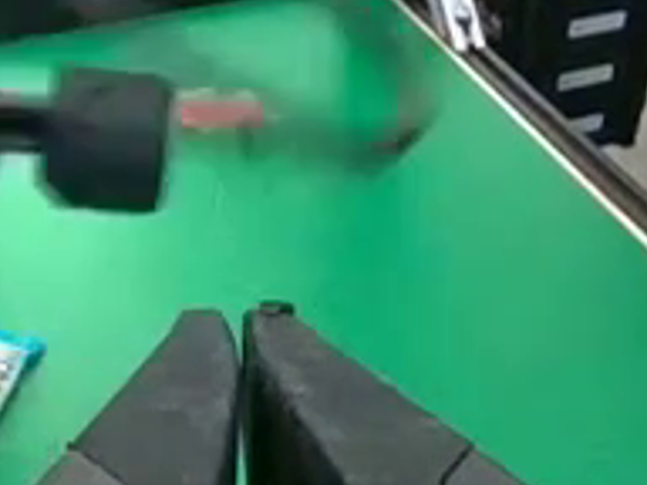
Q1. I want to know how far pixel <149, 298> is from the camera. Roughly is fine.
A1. 48 centimeters

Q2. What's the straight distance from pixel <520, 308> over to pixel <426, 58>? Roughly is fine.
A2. 21 centimeters

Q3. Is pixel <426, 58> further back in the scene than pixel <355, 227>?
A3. yes

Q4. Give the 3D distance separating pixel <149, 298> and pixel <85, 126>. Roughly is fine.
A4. 17 centimeters

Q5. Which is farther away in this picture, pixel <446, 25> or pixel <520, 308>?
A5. pixel <446, 25>

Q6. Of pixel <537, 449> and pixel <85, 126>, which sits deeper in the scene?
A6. pixel <537, 449>

